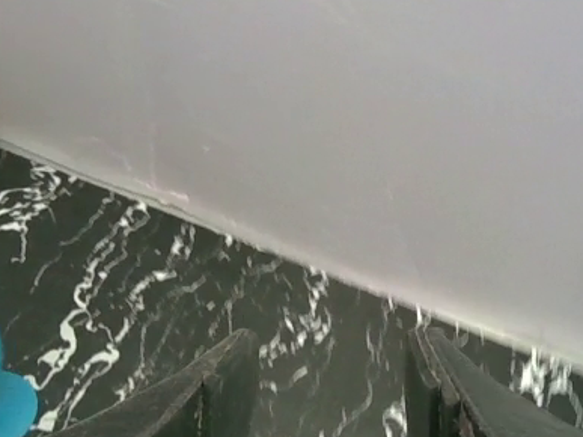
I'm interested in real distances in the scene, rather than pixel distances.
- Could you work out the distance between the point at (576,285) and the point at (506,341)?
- 108 millimeters
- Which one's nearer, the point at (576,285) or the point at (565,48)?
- the point at (565,48)
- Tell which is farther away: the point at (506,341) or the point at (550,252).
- the point at (506,341)
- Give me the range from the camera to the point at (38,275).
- 621 millimeters
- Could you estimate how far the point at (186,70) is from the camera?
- 567 millimeters
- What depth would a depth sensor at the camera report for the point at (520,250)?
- 561 millimeters
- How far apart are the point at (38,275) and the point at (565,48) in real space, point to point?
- 525 millimeters
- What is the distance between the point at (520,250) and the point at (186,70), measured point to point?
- 359 millimeters
